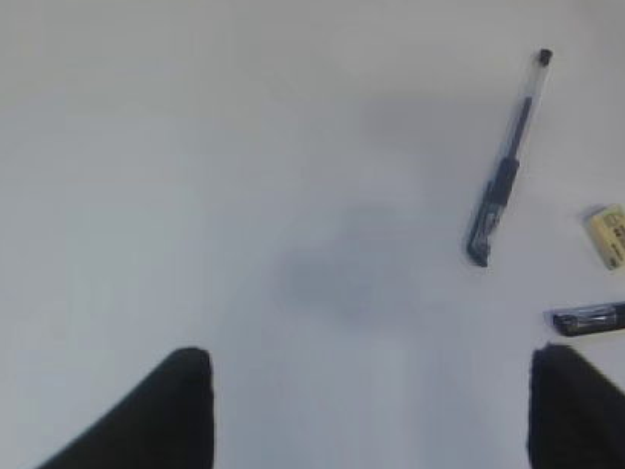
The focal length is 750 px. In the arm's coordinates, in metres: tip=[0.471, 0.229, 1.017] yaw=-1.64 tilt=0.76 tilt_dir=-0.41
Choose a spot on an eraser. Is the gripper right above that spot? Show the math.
Eraser: at (612, 231)
Going straight down, the gripper lands at: (203, 443)
Error right in the picture ≈ 0.220 m
Error up in the picture ≈ 0.119 m
Picture right, in the arm's axes = (cos(yaw), sin(yaw)) = (cos(-1.64), sin(-1.64)) = (-0.069, -0.998)
Picture up, in the arm's axes = (-sin(yaw), cos(yaw)) = (0.998, -0.069)
Move = error right × picture right + error up × picture up = 0.220 × (-0.069, -0.998) + 0.119 × (0.998, -0.069) = (0.104, -0.228) m
New position = tip + move = (0.471, 0.229) + (0.104, -0.228) = (0.575, 0.001) m
Distance to move = √(0.104² + (-0.228)²) = 0.251 m
Lined up (within 0.02 m)? 0.251 ≥ 0.02, so no
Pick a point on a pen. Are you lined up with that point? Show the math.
Pen: at (601, 318)
Going straight down, the gripper lands at: (203, 443)
Error right in the picture ≈ 0.210 m
Error up in the picture ≈ 0.068 m
Picture right, in the arm's axes = (cos(yaw), sin(yaw)) = (cos(-1.64), sin(-1.64)) = (-0.069, -0.998)
Picture up, in the arm's axes = (-sin(yaw), cos(yaw)) = (0.998, -0.069)
Move = error right × picture right + error up × picture up = 0.210 × (-0.069, -0.998) + 0.068 × (0.998, -0.069) = (0.053, -0.214) m
New position = tip + move = (0.471, 0.229) + (0.053, -0.214) = (0.524, 0.015) m
Distance to move = √(0.053² + (-0.214)²) = 0.220 m
Lined up (within 0.02 m)? 0.220 ≥ 0.02, so no
